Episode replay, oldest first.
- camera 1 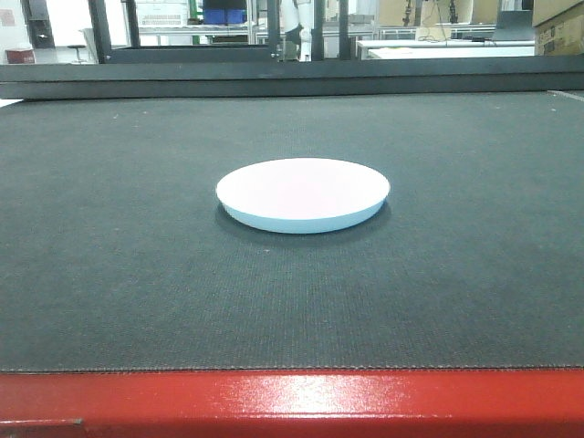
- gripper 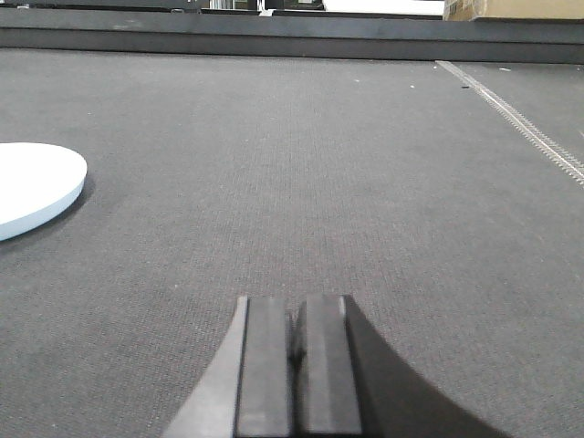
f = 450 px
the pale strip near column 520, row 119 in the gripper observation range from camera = 63.8 cm
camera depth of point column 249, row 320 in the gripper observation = 10.2 cm
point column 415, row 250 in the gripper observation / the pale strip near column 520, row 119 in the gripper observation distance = 39.9 cm
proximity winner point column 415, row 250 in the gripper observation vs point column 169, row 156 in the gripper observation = point column 415, row 250 in the gripper observation
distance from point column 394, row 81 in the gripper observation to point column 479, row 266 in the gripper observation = 55.4 cm
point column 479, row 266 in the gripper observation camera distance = 33.1 cm
